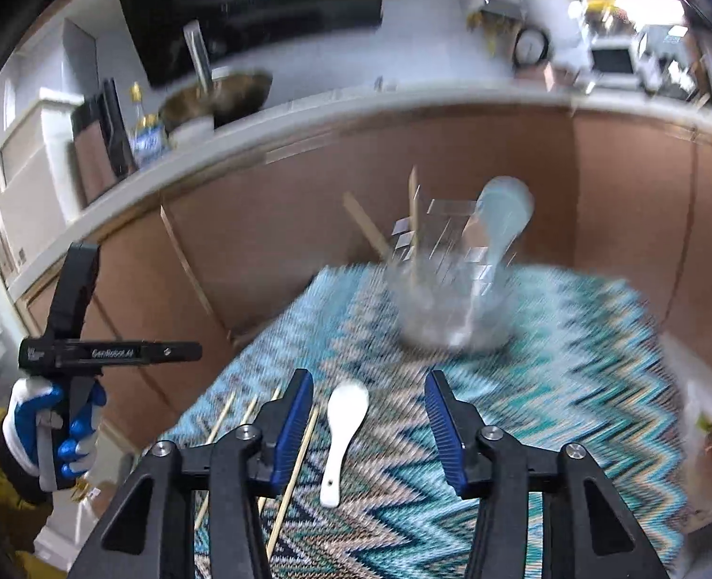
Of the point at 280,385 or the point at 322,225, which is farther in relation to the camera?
the point at 322,225

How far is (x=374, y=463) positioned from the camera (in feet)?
0.769

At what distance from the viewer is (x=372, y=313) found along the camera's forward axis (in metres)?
0.438

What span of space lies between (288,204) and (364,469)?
46.1 cm

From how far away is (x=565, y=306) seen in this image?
320 millimetres

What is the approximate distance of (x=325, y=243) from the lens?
1.922 ft

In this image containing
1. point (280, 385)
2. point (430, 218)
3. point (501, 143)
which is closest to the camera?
point (430, 218)

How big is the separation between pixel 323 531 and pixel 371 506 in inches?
1.92

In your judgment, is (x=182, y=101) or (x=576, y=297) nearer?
(x=576, y=297)

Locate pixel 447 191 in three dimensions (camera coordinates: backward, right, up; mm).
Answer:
(-620, 208, 226)

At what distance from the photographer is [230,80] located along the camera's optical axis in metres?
0.501

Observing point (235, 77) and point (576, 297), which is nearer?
point (576, 297)

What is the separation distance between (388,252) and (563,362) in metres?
0.236

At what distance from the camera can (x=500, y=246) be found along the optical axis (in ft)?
0.804

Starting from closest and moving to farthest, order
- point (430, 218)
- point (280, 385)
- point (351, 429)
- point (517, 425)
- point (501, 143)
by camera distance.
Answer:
point (517, 425)
point (351, 429)
point (430, 218)
point (280, 385)
point (501, 143)

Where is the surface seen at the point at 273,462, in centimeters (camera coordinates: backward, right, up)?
(-6.7, -2.3, -4.6)

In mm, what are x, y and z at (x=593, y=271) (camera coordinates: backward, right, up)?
(-823, 885, 77)

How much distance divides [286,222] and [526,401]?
49.0 centimetres

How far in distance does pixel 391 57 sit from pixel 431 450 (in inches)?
50.81

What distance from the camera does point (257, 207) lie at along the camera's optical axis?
0.511 metres

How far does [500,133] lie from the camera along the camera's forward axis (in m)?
0.593

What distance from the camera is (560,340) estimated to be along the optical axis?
28.0 centimetres

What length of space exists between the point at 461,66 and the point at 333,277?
47.30 inches
